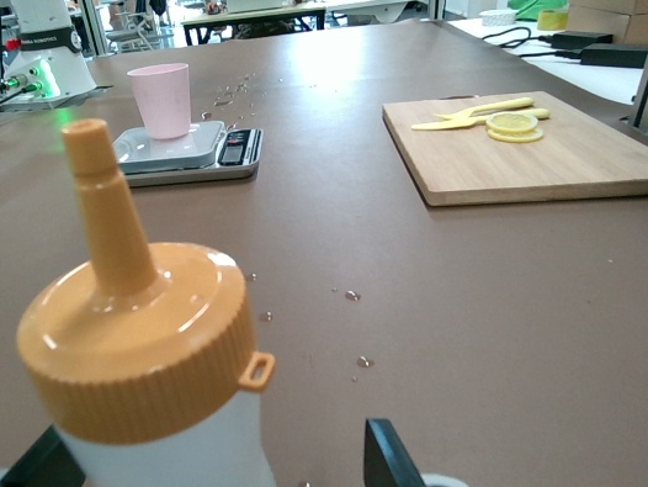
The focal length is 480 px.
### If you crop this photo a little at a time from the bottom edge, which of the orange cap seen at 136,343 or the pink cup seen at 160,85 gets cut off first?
The orange cap.

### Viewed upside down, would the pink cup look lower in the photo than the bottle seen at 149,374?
Yes.

